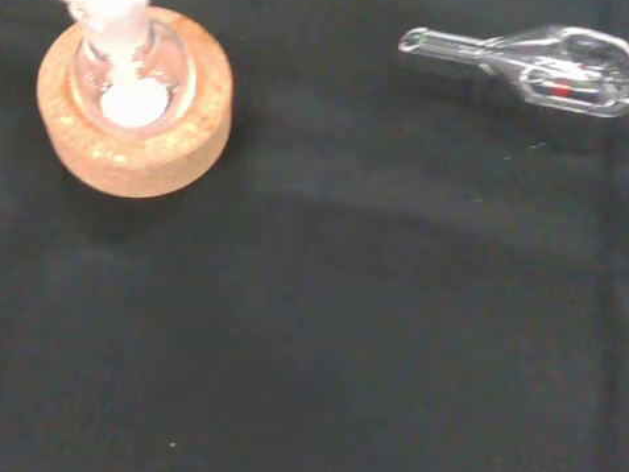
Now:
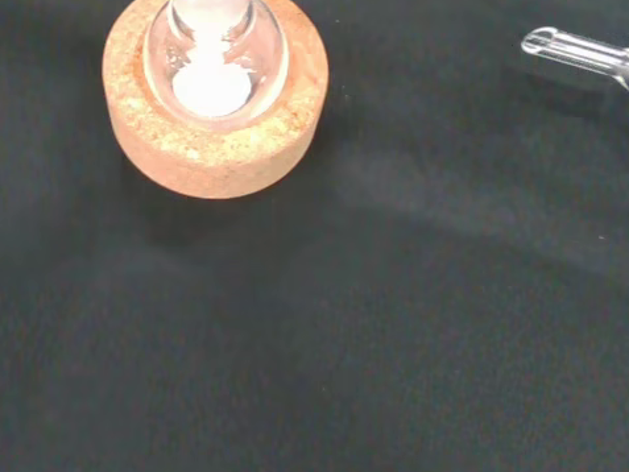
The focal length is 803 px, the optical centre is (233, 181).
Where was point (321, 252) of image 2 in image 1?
[239, 234]
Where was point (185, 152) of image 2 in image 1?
[113, 157]
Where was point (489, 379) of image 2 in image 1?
[386, 326]
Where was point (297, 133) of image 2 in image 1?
[207, 134]
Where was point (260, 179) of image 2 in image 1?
[181, 177]
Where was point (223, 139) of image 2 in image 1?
[144, 143]
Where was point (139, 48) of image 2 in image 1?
[67, 74]
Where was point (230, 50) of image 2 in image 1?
[141, 68]
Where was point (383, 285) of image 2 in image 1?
[293, 257]
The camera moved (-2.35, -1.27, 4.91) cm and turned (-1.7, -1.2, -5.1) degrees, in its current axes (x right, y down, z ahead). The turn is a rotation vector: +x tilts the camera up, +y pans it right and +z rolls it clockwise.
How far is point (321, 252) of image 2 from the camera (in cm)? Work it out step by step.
In image 1: (239, 234)
Lens distortion: small
Without the rotation = (239, 234) rotated by (1.7, 1.2, 5.1) degrees = (252, 211)
Disparity in x = 252 - 321 = -69 px
Pixels from centre = 252 - 233 = 19 px
Depth = (focal length * move right - pixels from centre * move ahead) / disparity = (803 * (-2.35) - 19 * 4.91) / (-69) = (-1887.05 - 93.29) / (-69) = -1980.34 / (-69) = 28.7 cm
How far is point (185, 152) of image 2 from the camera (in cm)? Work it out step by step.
In image 1: (113, 157)
Lens distortion: small
Without the rotation = (113, 157) rotated by (1.7, 1.2, 5.1) degrees = (134, 123)
Disparity in x = 134 - 185 = -51 px
Pixels from centre = 134 - 233 = -99 px
Depth = (focal length * move right - pixels from centre * move ahead) / disparity = (803 * (-2.35) - (-99) * 4.91) / (-51) = (-1887.05 - (-486.09)) / (-51) = -1400.96 / (-51) = 27.5 cm
